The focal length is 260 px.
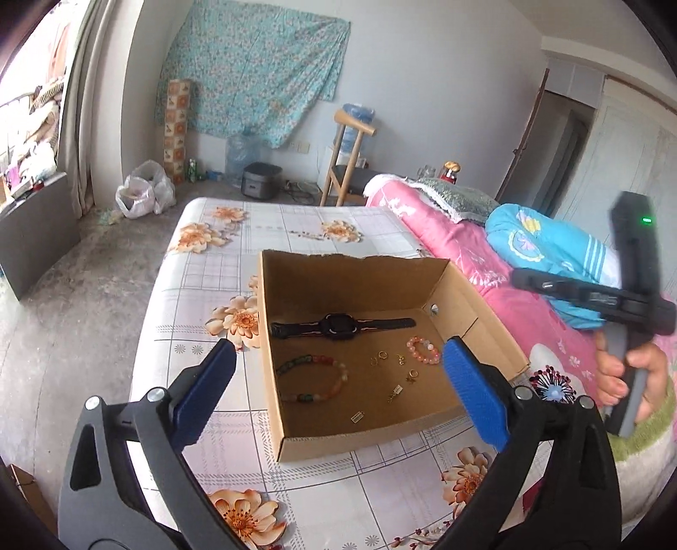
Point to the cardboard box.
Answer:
(359,440)

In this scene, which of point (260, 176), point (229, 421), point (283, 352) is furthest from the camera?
point (260, 176)

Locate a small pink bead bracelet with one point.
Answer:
(423,350)

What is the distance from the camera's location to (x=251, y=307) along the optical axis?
1.221 feet

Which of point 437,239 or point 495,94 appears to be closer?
point 437,239

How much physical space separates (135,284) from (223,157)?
130.1 cm

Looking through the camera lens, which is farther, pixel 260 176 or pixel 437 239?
pixel 260 176

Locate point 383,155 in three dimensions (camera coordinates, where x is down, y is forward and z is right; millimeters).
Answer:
(-1011, 2133, 388)

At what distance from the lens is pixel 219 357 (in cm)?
9.0

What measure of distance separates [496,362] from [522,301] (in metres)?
0.331

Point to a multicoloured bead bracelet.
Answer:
(315, 378)

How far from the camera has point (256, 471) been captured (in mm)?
196

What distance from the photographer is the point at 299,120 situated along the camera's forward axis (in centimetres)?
173.9

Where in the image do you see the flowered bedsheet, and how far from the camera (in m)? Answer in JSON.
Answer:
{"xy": [203, 275], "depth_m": 0.390}

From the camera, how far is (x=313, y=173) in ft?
6.831

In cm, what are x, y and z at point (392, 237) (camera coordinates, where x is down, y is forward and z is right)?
(-8.3, 65.2, 13.2)

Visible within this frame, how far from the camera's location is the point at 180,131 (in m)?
1.380

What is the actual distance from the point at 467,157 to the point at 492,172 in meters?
0.468

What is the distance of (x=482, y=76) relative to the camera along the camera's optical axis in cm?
173.0

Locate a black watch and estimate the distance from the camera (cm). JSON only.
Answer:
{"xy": [339, 327], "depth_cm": 36.6}

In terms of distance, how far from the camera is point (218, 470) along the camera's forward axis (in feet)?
0.595

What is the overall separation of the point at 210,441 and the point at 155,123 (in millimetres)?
2093
